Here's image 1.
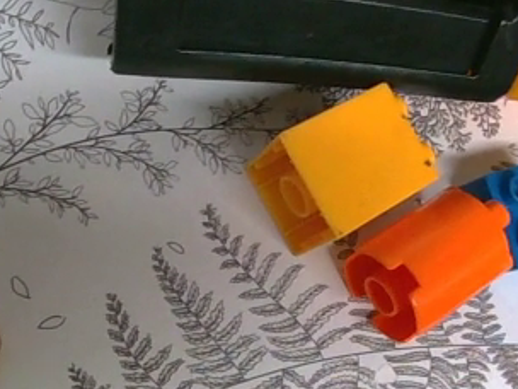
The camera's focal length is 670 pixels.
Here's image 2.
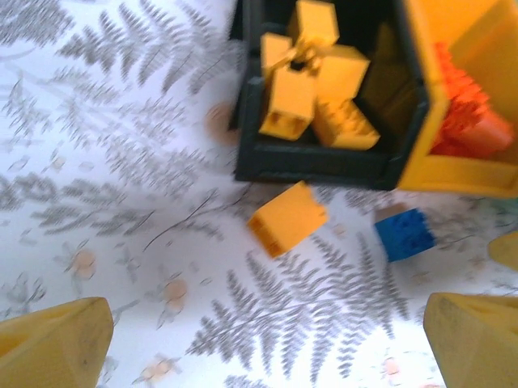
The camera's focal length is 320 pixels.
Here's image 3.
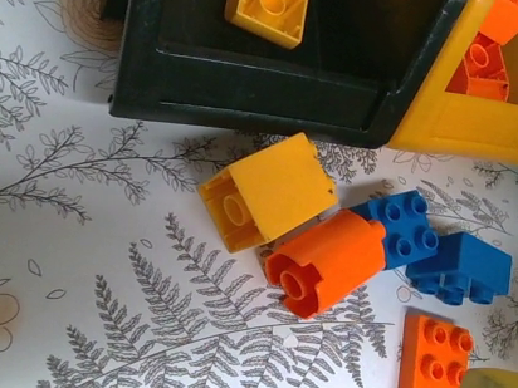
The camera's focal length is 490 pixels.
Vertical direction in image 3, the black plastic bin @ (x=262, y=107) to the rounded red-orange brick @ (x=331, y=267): down.
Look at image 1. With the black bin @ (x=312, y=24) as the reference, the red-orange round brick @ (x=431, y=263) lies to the right in the picture.
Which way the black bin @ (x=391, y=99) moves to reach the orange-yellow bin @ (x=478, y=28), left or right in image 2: right.
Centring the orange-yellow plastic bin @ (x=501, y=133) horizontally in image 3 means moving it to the left.
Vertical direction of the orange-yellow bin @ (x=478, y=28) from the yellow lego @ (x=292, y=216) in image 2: up
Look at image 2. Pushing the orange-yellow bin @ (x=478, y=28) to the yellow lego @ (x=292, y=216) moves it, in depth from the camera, closer
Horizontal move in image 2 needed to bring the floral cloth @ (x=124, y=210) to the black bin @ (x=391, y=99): right.
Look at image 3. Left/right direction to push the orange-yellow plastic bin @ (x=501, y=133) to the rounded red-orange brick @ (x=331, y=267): left.
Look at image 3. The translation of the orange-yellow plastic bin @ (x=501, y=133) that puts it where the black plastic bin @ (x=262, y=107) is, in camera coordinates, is 11.8 cm to the left, 0.3 cm up and 4.3 cm back.
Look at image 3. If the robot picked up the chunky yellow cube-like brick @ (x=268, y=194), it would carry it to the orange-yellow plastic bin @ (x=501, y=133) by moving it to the right in the frame.
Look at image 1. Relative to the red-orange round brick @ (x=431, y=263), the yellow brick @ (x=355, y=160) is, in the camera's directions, 2.1 cm to the left, 2.8 cm up and 0.3 cm back.
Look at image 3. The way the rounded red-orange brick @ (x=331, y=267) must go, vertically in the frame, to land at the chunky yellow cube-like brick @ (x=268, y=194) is up.
